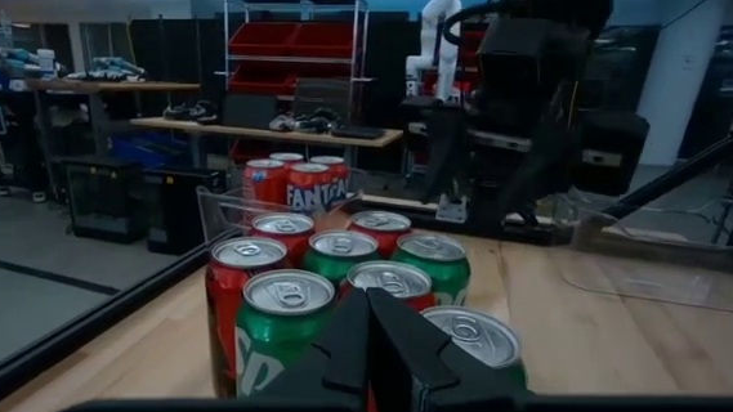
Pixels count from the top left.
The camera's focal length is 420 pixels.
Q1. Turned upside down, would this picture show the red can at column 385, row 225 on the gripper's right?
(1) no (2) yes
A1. (1)

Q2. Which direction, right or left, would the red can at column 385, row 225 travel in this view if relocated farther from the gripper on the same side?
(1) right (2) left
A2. (1)

